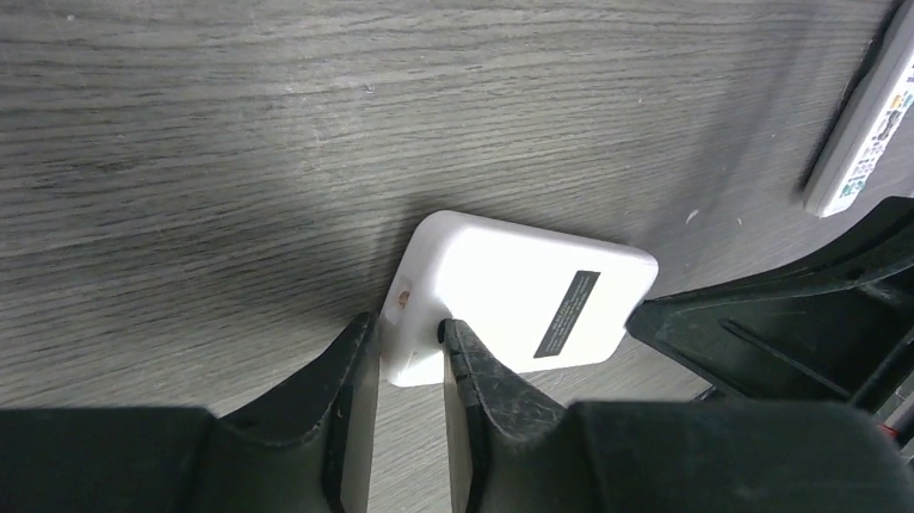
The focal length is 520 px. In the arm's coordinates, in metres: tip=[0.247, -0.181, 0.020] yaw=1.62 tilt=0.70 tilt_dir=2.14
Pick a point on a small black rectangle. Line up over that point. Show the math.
Small black rectangle: at (580, 288)
Where the gripper would land: (406, 323)
Offset right in the picture ~ 0.071 m
Offset up in the picture ~ -0.011 m, after correcting for the viewing angle (in raw pixels, the point is above the landing spot)
Picture right, in the arm's axes = (cos(yaw), sin(yaw)) = (cos(1.62), sin(1.62)) = (-0.049, 0.999)
Picture up, in the arm's axes = (-sin(yaw), cos(yaw)) = (-0.999, -0.049)
Move = offset right * picture right + offset up * picture up = 0.071 * (-0.049, 0.999) + (-0.011) * (-0.999, -0.049) = (0.008, 0.071) m
Target = tip + move = (0.247, -0.181) + (0.008, 0.071) = (0.255, -0.110) m
Distance to move = sqrt(0.008**2 + 0.071**2) = 0.071 m
Already lined up (within 0.02 m)? 0.071 >= 0.02, so no
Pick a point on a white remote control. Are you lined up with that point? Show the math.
White remote control: at (883, 97)
Where the gripper would land: (406, 323)
Offset right in the picture ~ 0.317 m
Offset up in the picture ~ 0.023 m
Picture right, in the arm's axes = (cos(yaw), sin(yaw)) = (cos(1.62), sin(1.62)) = (-0.049, 0.999)
Picture up, in the arm's axes = (-sin(yaw), cos(yaw)) = (-0.999, -0.049)
Move = offset right * picture right + offset up * picture up = 0.317 * (-0.049, 0.999) + 0.023 * (-0.999, -0.049) = (-0.039, 0.316) m
Target = tip + move = (0.247, -0.181) + (-0.039, 0.316) = (0.208, 0.135) m
Distance to move = sqrt((-0.039)**2 + 0.316**2) = 0.318 m
Lined up (within 0.02 m)? 0.318 >= 0.02, so no
